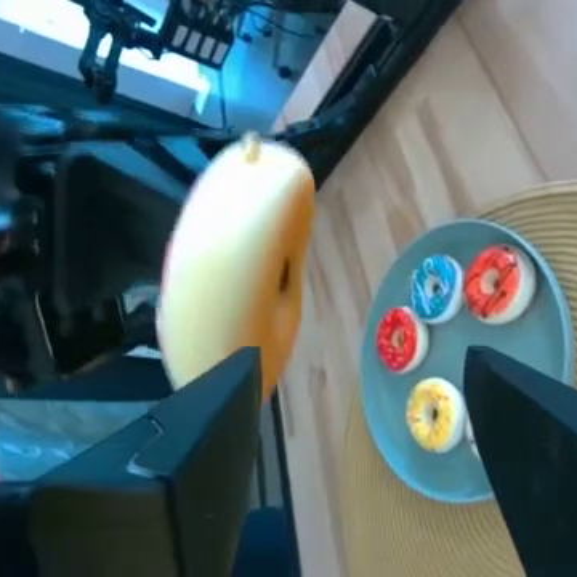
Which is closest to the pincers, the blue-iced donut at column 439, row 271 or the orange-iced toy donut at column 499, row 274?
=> the orange-iced toy donut
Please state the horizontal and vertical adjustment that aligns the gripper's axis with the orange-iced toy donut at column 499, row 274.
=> right 9.6cm, down 5.0cm
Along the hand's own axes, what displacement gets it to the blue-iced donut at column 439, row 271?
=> right 7.0cm, down 6.4cm, forward 25.3cm
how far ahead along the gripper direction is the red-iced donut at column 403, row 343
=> around 25.6cm
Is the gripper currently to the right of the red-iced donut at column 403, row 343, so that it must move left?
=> nope
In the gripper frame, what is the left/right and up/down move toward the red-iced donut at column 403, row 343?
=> right 4.7cm, down 12.2cm
